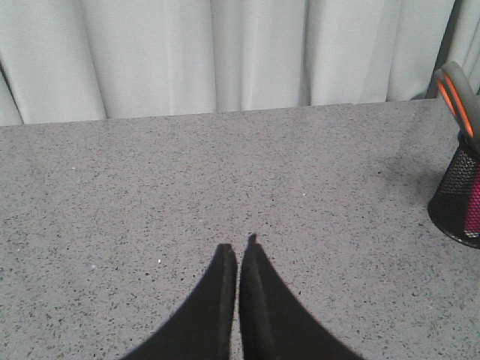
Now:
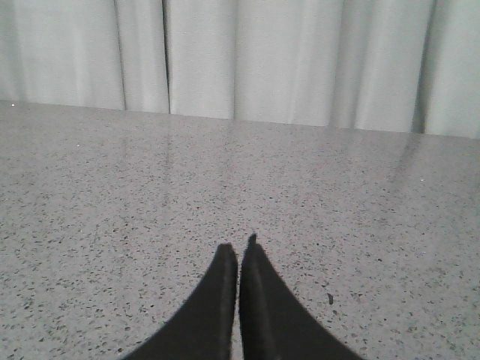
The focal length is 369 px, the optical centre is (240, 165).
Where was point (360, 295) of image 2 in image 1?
out of view
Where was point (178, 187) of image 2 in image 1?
[36, 283]
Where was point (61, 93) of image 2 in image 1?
out of view
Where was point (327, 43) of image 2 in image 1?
[197, 25]
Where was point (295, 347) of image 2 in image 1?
on the gripper
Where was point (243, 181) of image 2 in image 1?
[117, 249]
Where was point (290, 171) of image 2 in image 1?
[171, 213]
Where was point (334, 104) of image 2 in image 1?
[218, 86]
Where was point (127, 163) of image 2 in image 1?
out of view
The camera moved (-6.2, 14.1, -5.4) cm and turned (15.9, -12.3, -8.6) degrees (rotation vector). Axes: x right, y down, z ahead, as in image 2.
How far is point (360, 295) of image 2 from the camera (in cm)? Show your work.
Match in image 1: out of view, so can't triangulate
Estimated depth: about 23.7 cm
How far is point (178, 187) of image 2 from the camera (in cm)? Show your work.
Match in image 1: (36, 283)
Lens distortion: small
With the camera's turn undone = (36, 283) rotated by (-15.9, 12.3, 8.6) degrees = (90, 362)
Parallax in y = 362 - 187 = 175 px
Pixels from centre = 362 - 165 = 197 px
Depth = (focal length * move down - pixels from centre * move ahead) / parallax = (369 * 14.1 - 197 * (-5.4)) / 175 = (5202.9 - (-1063.8)) / 175 = 6266.7 / 175 = 35.8 cm
